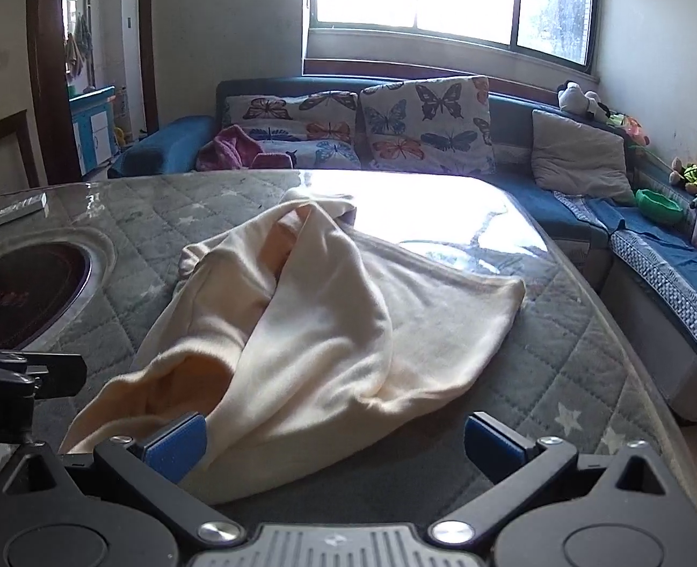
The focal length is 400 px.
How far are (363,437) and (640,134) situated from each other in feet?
8.193

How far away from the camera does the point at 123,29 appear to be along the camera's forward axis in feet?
9.574

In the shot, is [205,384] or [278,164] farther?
[278,164]

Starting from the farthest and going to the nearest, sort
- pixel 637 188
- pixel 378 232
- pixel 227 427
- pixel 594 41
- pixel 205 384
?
pixel 594 41 > pixel 637 188 > pixel 378 232 > pixel 205 384 > pixel 227 427

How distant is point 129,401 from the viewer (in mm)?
158

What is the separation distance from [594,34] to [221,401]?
329.8cm

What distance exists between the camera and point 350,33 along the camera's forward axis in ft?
6.960

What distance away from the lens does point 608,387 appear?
23.4 cm

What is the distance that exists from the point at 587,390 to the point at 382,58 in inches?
97.04

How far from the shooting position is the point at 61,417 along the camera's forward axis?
0.621ft

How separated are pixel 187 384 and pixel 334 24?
2.646 m

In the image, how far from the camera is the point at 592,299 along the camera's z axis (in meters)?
0.329

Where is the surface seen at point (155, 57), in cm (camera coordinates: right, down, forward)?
(-94.9, -116.8, 161.1)

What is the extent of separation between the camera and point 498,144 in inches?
69.80

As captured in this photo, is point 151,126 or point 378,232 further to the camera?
point 151,126

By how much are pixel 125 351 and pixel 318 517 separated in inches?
6.88

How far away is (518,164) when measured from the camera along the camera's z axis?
1797 mm

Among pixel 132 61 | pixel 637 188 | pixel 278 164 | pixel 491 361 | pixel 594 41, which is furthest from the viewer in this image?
pixel 132 61

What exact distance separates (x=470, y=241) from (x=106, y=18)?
4.306m

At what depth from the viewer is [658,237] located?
4.203 ft

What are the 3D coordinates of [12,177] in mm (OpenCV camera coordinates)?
(-2064, -723, 1759)

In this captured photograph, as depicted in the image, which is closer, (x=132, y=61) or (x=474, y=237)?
(x=474, y=237)

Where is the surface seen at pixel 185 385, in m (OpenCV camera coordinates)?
(-0.077, 0.047, 0.172)
